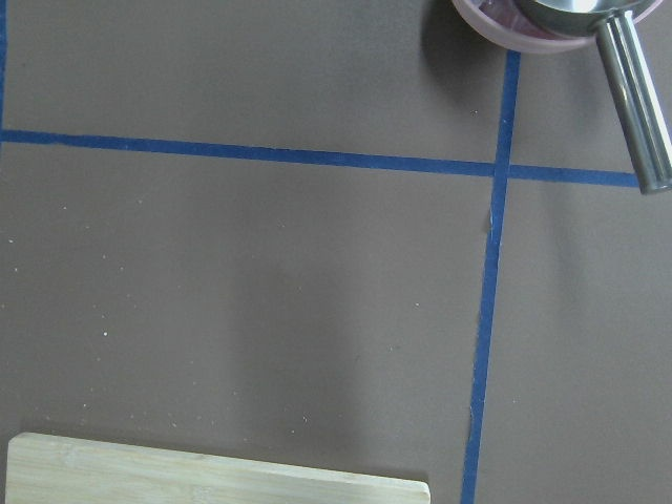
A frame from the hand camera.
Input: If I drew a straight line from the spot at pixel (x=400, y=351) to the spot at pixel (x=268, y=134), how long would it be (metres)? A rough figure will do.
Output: The 3D distance between the spot at pixel (x=400, y=351) and the spot at pixel (x=268, y=134) comes to 0.19 m.
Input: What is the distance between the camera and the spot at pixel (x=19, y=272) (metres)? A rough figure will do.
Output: The spot at pixel (x=19, y=272) sits 0.40 m from the camera.
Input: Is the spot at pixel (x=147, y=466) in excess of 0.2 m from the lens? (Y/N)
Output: Y
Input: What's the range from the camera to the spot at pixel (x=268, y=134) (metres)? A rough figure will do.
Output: The spot at pixel (x=268, y=134) lies at roughly 0.37 m from the camera.
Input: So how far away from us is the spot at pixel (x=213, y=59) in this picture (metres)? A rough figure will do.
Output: The range from the camera to the spot at pixel (x=213, y=59) is 0.37 m.
